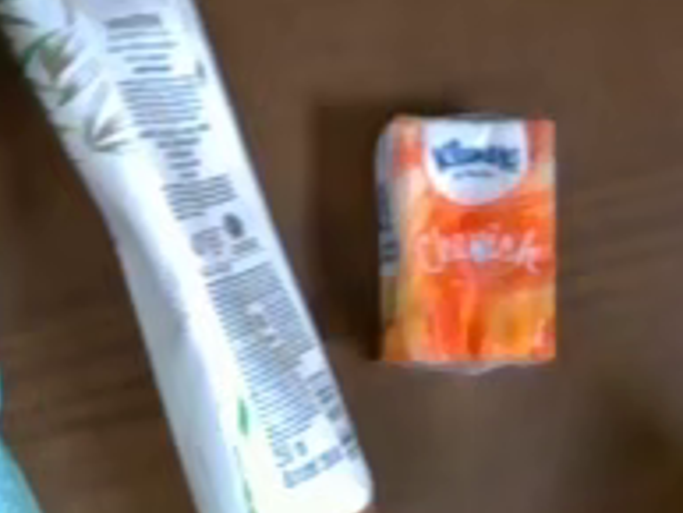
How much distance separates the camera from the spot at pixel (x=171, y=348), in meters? I'd estimate 0.308 meters.
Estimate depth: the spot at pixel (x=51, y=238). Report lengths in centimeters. I'd say 33.7 centimeters.
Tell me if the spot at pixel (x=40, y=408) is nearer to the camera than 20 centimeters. no
